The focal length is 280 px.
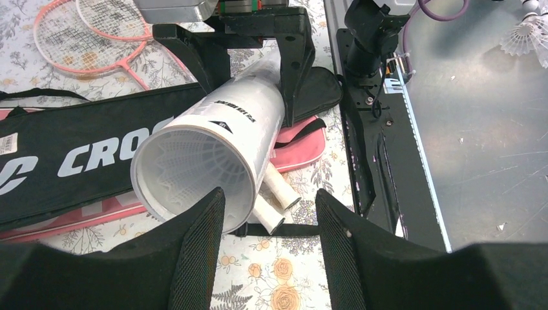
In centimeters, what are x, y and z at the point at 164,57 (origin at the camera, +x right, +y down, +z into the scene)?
(-21.7, -19.7, 54.1)

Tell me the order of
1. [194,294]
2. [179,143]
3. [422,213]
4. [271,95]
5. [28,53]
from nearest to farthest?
[194,294], [179,143], [271,95], [422,213], [28,53]

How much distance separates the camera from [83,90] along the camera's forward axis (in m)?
0.503

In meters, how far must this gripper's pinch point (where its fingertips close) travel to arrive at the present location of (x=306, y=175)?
0.307

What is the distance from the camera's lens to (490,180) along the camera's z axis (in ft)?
1.505

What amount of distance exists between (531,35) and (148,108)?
760mm

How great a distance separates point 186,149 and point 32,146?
40.0cm

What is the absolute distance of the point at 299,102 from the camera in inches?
18.68

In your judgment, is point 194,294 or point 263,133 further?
point 263,133

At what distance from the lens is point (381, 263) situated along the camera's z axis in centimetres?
6.1

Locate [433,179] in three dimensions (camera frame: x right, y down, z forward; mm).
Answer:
(261, 35, 456)

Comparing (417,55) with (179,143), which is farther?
(417,55)

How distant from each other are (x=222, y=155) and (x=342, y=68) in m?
0.417

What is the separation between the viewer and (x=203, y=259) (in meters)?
0.103

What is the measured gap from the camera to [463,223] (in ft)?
1.398

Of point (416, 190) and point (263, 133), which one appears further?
point (416, 190)

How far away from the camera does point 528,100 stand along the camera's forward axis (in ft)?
1.747

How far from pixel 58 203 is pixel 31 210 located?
0.087 ft

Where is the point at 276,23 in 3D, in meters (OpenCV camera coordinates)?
(0.001, -0.091, 0.187)

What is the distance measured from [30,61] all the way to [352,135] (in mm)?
620

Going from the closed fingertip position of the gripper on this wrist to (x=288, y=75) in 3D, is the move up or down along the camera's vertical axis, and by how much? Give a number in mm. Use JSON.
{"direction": "up", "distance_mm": 88}

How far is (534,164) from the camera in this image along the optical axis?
475 mm

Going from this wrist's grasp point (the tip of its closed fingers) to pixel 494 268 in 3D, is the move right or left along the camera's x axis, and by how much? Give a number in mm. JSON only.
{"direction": "right", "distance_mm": 30}

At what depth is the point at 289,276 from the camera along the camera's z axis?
1.274ft

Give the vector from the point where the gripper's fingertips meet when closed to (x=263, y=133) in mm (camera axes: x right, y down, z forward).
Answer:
(-5, -34, 21)

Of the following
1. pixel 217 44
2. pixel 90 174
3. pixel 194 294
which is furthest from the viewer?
pixel 90 174

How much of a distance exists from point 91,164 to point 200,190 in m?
0.315
